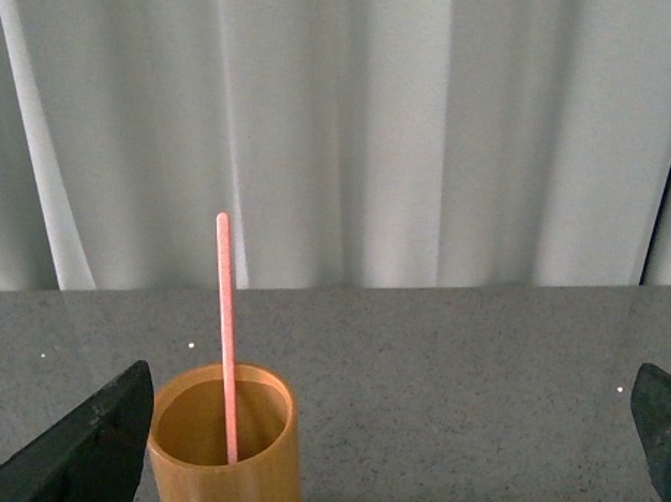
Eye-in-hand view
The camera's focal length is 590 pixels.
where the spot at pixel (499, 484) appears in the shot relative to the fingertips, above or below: Below
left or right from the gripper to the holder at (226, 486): Left
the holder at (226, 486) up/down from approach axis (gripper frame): 17.3 centimeters down
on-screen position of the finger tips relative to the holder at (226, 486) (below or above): Above
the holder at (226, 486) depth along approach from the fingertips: 11.0 centimeters
